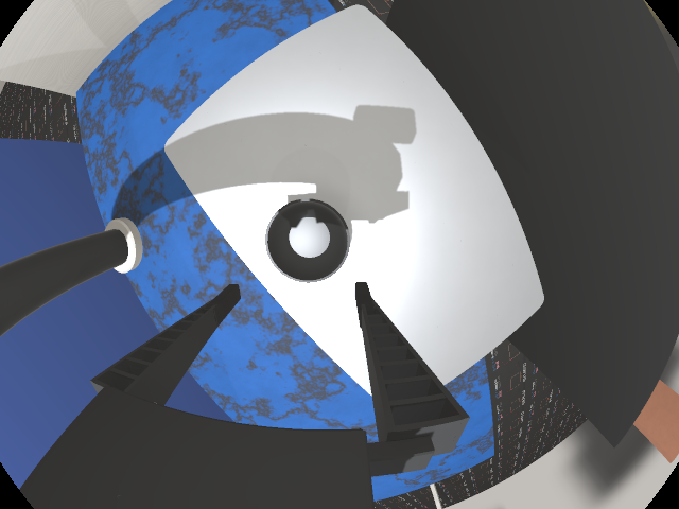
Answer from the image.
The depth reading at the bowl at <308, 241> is 0.311 m.
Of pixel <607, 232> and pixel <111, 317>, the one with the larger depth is pixel <111, 317>.
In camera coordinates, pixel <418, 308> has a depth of 0.343 m.
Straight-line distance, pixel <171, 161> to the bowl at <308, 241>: 0.235 m.
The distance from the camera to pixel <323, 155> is 0.290 m.
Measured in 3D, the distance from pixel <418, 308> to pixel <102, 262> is 0.460 m.
